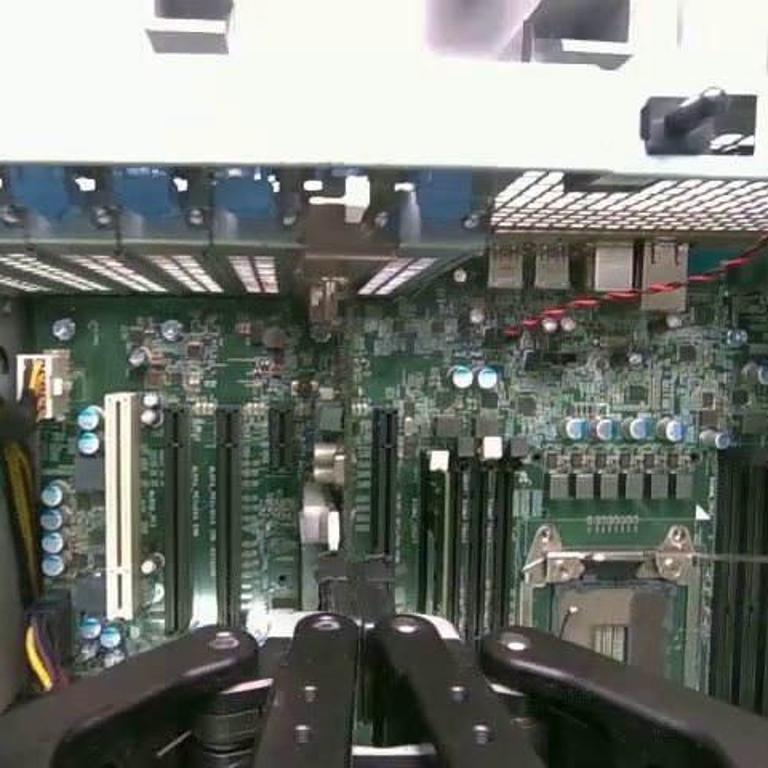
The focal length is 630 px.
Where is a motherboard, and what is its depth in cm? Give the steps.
Location: (522, 468)
Edges: (41, 459), (733, 475)
Apparent size = √((733 − 41)² + (475 − 459)²) = 692 px
Physical size ≈ 27.6 cm
Depth = focal length × physical size / apparent size = 630 × 27.6 / 692 = 25.1 cm
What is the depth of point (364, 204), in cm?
13.9
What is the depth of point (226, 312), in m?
0.247
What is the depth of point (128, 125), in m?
0.096
